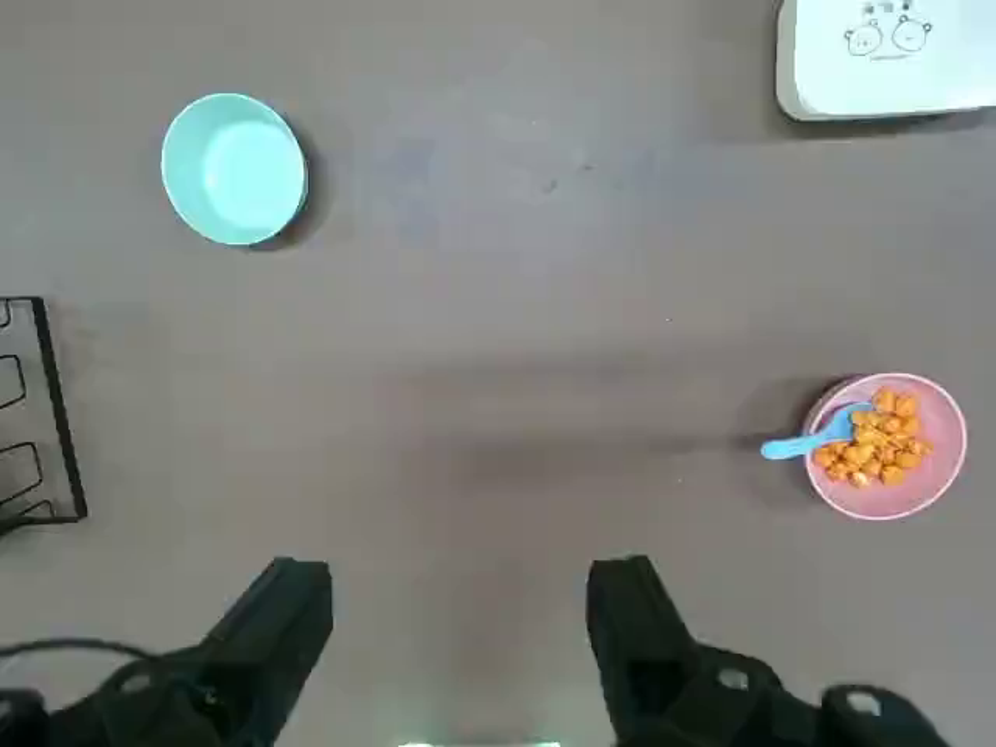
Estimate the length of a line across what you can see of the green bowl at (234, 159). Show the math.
True size ≈ 12.3 cm
Opposite edges: (234, 94), (234, 245)
Size in pixels = 245 − 94 = 151 px
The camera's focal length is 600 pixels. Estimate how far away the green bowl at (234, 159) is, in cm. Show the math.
Distance = focal length × true size ÷ size in pixels = 600 × 12.3 ÷ 151 = 48.9 cm
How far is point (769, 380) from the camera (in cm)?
57.1
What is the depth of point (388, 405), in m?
0.585
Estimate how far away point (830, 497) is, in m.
0.540
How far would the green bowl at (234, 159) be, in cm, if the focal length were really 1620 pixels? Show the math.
Distance = focal length × true size ÷ size in pixels = 1620 × 12.3 ÷ 151 = 132.0 cm
